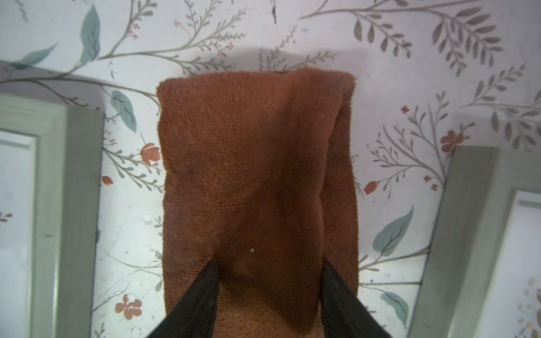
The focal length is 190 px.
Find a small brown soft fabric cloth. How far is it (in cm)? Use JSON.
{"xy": [260, 206], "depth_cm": 9.6}
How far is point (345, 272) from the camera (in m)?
0.101
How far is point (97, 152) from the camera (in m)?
0.109
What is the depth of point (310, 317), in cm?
9.0
